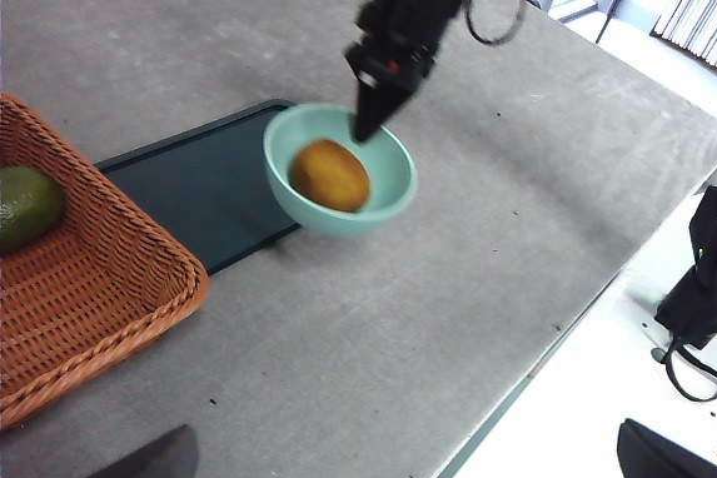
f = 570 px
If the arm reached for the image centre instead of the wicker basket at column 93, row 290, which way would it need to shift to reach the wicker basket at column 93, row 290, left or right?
left
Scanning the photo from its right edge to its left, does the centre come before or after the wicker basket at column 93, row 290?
before
